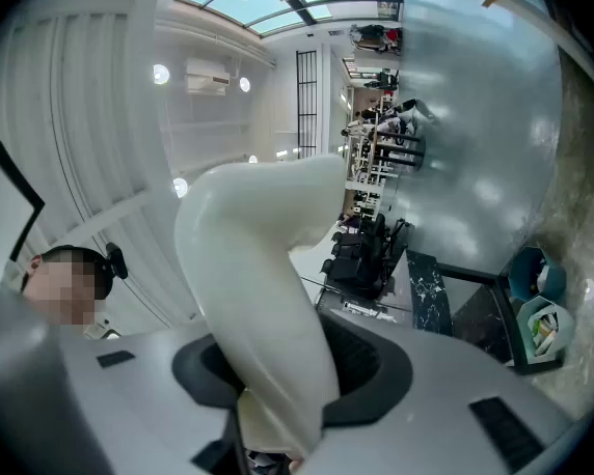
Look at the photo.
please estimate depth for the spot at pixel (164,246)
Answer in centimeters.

146

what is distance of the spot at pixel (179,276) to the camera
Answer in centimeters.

175

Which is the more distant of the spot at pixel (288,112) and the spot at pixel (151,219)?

spot at pixel (288,112)

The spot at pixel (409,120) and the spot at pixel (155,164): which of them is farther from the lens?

spot at pixel (409,120)

